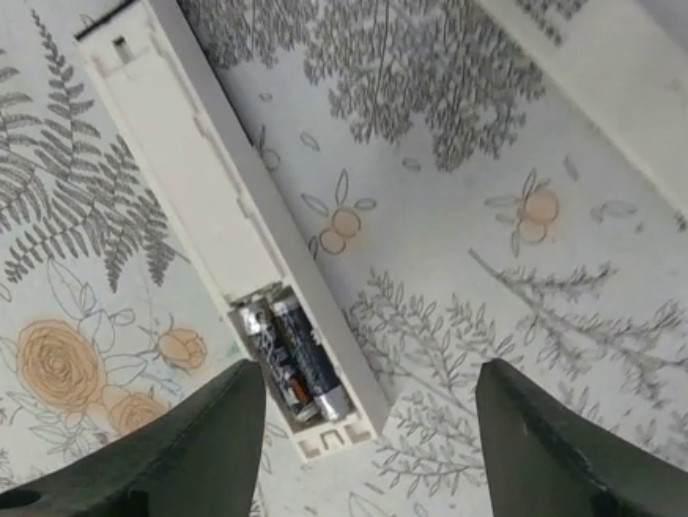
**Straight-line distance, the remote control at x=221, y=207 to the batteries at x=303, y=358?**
5.3 centimeters.

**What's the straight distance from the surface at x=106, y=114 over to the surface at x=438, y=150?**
11.3 centimeters.

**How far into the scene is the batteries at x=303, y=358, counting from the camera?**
21.3 centimeters.

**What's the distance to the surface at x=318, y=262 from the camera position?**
22.7 centimeters.

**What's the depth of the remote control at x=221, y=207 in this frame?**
20.7 centimeters.

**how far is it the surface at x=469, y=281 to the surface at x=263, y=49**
9.6 centimeters.

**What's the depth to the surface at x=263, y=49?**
21.3 centimeters.

